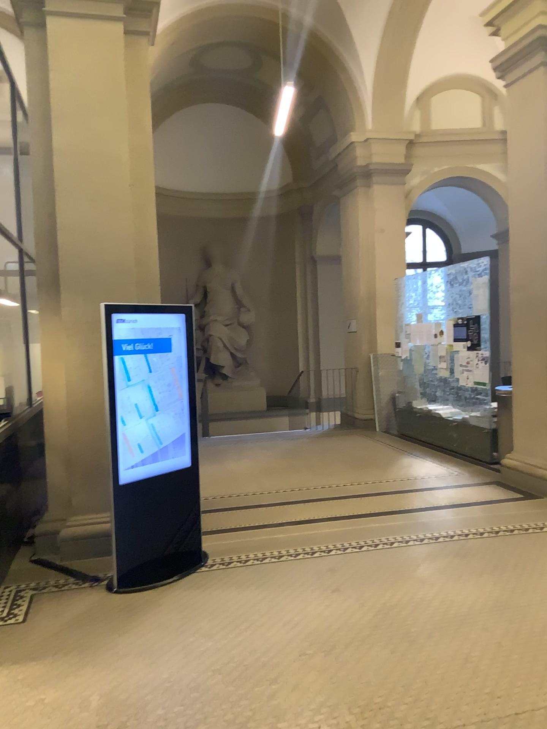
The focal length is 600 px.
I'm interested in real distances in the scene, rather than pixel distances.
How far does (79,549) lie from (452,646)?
2668 millimetres

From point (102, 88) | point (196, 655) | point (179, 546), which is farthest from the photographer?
point (102, 88)

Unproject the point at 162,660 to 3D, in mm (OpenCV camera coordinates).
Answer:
(-535, 1481, 2934)

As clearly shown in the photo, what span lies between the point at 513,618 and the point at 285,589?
1.30 m

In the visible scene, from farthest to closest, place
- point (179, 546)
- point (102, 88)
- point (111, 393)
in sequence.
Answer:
point (102, 88) > point (179, 546) > point (111, 393)

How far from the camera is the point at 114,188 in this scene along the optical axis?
4.50m

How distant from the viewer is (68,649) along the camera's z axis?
3.08 metres

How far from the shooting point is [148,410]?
13.4 ft

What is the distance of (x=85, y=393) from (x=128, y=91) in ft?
7.48

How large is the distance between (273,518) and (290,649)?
6.56 feet

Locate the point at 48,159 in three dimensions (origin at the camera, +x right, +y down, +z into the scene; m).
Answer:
(-1.62, -1.43, 4.36)

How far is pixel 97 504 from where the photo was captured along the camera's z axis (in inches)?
177

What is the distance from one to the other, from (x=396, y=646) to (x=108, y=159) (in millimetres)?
3735

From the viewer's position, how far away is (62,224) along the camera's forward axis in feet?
14.4

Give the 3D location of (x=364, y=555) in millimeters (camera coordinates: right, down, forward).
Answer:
(649, 1397, 4234)

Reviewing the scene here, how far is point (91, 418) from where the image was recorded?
4430 mm

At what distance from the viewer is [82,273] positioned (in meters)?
4.42

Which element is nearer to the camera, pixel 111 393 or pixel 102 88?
pixel 111 393

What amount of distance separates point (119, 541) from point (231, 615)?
32.9 inches

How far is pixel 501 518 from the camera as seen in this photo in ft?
15.6

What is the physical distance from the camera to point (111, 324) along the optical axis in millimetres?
3830

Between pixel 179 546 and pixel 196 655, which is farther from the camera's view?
pixel 179 546
